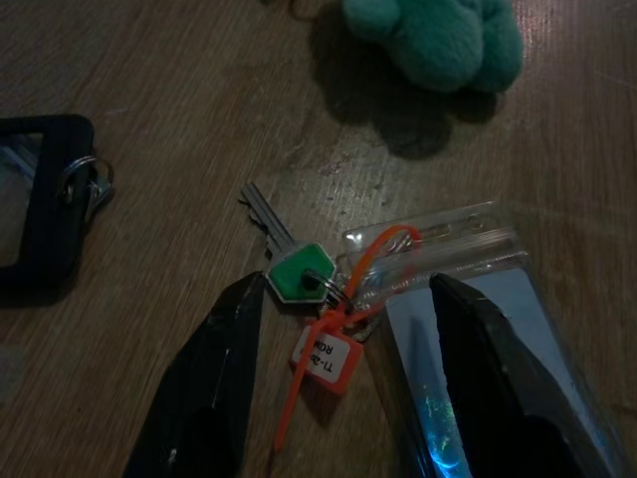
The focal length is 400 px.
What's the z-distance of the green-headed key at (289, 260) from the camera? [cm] 13.5 cm
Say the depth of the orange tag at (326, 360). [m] 0.118 m
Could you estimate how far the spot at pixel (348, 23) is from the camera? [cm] 15.0 cm
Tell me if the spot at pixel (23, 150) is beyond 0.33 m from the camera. no
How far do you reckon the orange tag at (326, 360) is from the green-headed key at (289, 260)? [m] 0.036 m
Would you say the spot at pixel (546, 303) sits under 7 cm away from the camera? no
